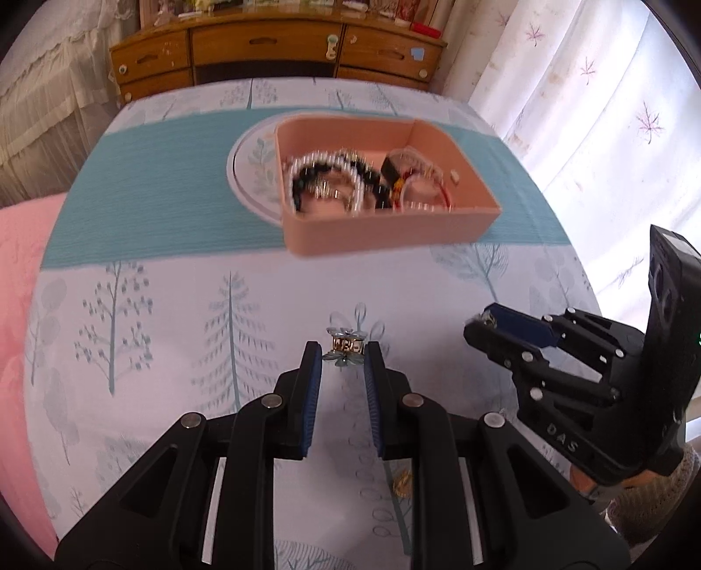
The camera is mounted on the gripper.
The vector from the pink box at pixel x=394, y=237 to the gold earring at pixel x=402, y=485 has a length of 191 millimetres.
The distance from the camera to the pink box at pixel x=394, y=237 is 217 millimetres.
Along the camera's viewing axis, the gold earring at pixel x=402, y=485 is 143 millimetres out.
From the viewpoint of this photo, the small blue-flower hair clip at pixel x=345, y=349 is 133 millimetres away.
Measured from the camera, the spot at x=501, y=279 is 243 millimetres away.
